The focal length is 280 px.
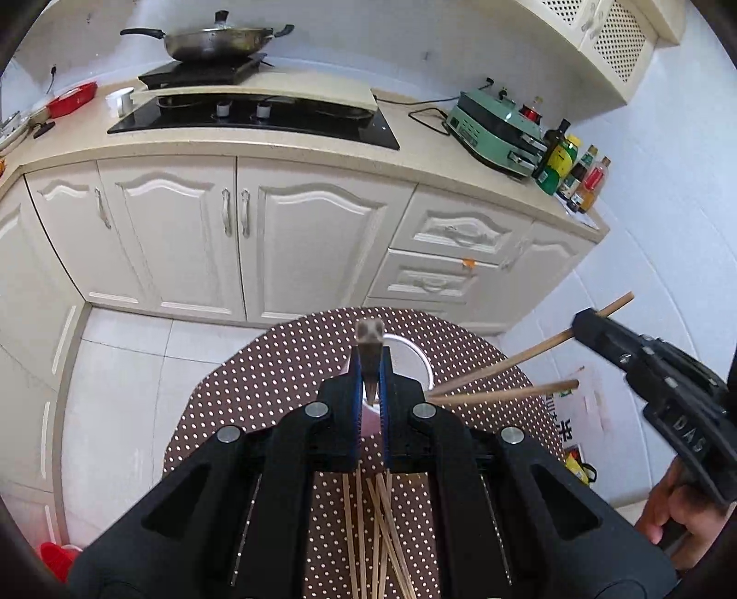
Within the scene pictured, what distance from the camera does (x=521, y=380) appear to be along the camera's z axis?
403 millimetres

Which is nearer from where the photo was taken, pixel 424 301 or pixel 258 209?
pixel 258 209

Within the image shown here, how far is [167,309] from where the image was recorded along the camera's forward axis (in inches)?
34.26

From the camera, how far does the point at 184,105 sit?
51.3cm

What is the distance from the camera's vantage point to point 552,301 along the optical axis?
3.491 ft

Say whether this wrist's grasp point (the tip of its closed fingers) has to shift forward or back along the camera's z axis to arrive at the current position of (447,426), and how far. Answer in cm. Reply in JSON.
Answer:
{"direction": "back", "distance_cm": 6.1}

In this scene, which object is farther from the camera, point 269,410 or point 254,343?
point 254,343

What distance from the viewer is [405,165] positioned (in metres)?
0.57

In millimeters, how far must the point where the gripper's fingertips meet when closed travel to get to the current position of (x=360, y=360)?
23

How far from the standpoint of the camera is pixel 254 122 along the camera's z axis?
20.26 inches

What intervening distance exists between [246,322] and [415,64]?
1.16 m

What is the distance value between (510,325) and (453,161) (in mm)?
919

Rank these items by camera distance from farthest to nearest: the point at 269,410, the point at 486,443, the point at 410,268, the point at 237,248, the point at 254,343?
1. the point at 410,268
2. the point at 237,248
3. the point at 254,343
4. the point at 269,410
5. the point at 486,443

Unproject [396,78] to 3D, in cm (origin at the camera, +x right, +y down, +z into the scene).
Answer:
(9.7, -76.4, 85.0)

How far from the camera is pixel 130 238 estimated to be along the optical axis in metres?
0.59

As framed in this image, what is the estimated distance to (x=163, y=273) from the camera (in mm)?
726

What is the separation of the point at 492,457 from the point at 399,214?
2.163ft

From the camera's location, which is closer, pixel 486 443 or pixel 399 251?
pixel 486 443

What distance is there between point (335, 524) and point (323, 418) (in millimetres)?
259

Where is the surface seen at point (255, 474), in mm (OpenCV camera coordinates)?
(-32, 54, 62)

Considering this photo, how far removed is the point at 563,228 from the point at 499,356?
2.045 ft

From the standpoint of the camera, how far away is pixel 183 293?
2.677ft

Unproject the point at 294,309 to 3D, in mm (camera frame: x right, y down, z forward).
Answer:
(-261, 85, 954)

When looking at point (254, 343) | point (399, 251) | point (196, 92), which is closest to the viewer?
point (254, 343)

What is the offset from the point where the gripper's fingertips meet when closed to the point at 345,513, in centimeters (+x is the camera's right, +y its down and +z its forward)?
(-2.6, 20.9, 9.8)

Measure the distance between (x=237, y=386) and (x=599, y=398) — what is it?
3.464 feet

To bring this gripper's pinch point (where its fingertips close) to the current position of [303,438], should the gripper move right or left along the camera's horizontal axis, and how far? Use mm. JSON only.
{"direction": "left", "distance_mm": 17}
